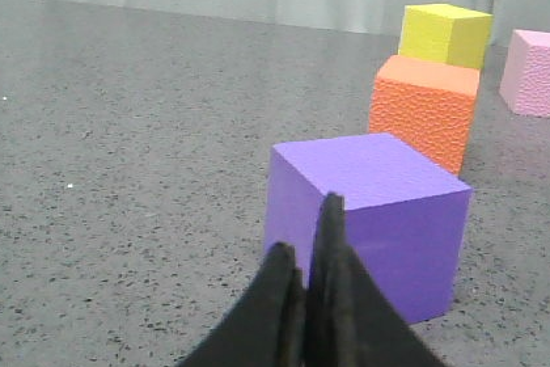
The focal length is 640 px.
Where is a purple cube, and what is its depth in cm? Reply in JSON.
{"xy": [405, 202], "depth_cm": 23.4}
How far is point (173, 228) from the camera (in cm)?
31.3
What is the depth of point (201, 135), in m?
0.424
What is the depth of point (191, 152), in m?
0.398
